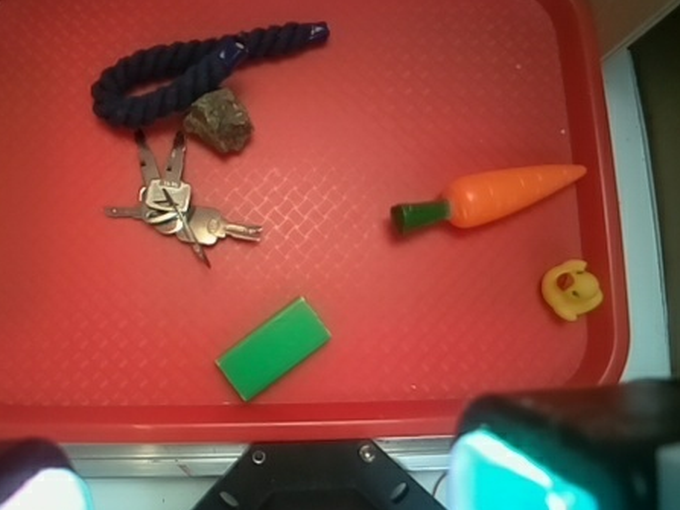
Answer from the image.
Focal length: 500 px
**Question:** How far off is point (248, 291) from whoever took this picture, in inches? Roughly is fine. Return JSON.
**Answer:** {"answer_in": 11}

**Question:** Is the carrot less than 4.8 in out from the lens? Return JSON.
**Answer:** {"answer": false}

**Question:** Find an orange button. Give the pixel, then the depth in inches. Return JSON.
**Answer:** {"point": null, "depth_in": null}

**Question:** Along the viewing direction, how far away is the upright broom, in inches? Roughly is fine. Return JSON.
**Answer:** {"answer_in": null}

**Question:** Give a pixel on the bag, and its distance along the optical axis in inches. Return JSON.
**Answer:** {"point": null, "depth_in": null}

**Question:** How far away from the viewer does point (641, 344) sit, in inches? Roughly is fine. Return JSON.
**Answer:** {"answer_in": 13}

